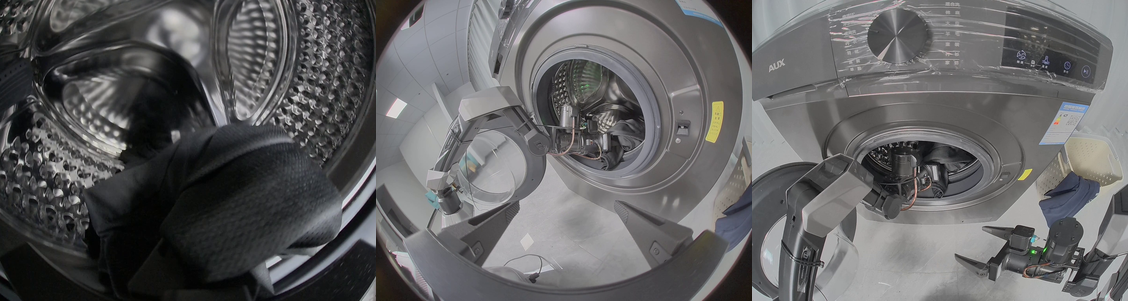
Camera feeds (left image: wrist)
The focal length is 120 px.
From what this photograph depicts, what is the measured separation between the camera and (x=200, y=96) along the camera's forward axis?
0.614ft

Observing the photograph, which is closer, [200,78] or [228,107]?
[200,78]

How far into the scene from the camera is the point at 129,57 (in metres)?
0.128

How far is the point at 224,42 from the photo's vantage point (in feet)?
0.437

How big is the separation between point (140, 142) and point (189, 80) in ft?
0.520

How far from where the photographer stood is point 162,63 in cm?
14.3

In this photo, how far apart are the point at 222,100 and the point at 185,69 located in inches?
3.32

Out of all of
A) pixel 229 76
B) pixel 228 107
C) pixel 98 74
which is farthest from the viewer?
pixel 228 107

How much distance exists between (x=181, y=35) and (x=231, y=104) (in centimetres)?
15.2

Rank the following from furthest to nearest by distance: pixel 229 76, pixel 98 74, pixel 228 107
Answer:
pixel 228 107
pixel 229 76
pixel 98 74

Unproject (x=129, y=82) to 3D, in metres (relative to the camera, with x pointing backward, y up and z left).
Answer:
(-0.159, 0.103, 0.090)

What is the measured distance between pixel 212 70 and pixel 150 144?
0.182m

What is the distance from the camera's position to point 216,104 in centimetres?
20.1

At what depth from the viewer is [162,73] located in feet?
0.516

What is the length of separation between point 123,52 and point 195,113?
15.1 cm

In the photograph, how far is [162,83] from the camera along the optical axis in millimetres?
171

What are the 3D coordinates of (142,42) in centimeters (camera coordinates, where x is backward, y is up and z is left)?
(-11.0, 13.1, 5.7)

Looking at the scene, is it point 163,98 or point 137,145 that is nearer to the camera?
point 163,98

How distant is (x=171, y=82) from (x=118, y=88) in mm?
85

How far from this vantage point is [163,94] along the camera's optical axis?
0.188 m

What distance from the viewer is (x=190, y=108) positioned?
20.9 cm

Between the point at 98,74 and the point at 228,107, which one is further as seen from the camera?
the point at 228,107

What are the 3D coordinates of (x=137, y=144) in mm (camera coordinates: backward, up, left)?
(-249, 13, 107)
